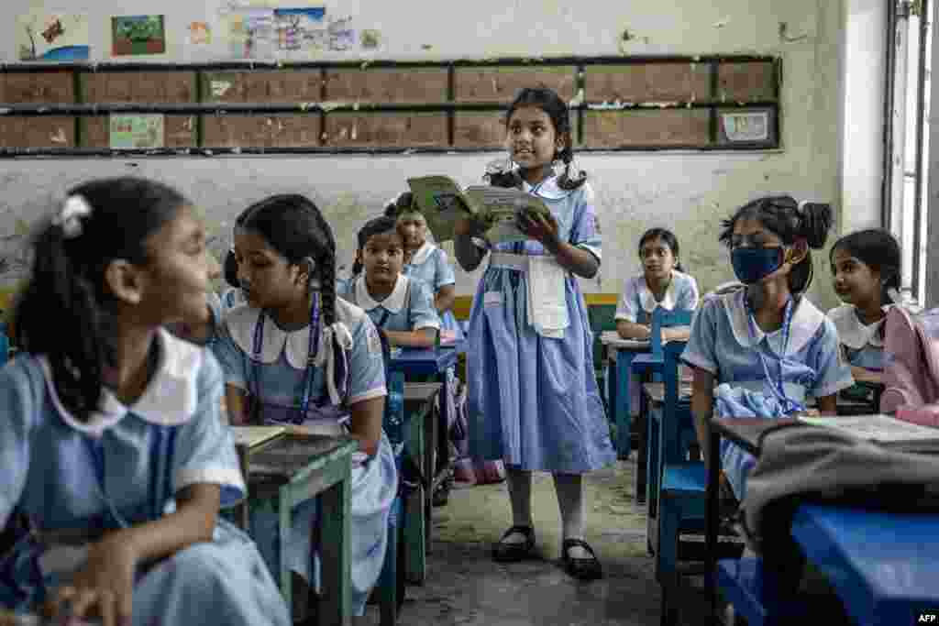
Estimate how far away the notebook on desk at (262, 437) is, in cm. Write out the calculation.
Edges: (233, 433), (285, 432)
Actual span ≈ 8.9 cm
Span in the image = √((285 − 233)² + (433 − 432)²) = 52 px
Focal length ≈ 1040 px
Distance from the camera = focal length × actual span / span in the image = 1040 × 8.9 / 52 = 178.0 cm
